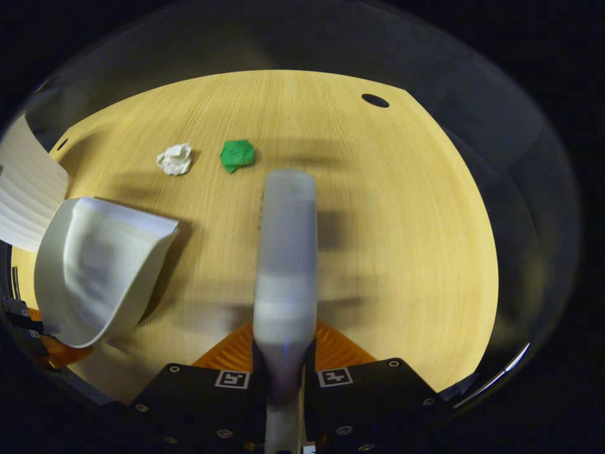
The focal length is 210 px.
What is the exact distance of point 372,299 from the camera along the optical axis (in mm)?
170

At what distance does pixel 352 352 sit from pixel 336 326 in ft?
0.235

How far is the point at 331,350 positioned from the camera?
3.65 inches

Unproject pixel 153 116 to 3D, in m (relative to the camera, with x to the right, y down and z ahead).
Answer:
(-0.270, -0.243, 0.248)

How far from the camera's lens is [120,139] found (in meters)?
0.223

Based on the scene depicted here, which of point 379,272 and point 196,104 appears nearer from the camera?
point 379,272

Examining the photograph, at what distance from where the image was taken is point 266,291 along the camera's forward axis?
107 mm

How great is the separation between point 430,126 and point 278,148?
33.3cm

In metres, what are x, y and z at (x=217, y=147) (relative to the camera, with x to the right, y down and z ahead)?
(-0.104, -0.115, 0.221)

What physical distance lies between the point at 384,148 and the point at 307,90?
0.655ft

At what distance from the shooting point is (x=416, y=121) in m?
0.302

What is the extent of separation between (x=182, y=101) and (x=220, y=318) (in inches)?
16.72

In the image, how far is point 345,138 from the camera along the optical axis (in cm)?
24.7

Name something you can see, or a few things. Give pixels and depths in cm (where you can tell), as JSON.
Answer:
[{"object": "small grey broom", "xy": [287, 252], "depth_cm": 11.3}, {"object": "white ball", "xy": [174, 159], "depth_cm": 18.6}, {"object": "dustpan", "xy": [91, 271]}]

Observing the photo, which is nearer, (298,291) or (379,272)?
(298,291)

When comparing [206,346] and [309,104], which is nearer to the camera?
[206,346]

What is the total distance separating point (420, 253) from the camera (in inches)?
7.59

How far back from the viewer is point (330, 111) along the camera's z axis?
0.272 meters
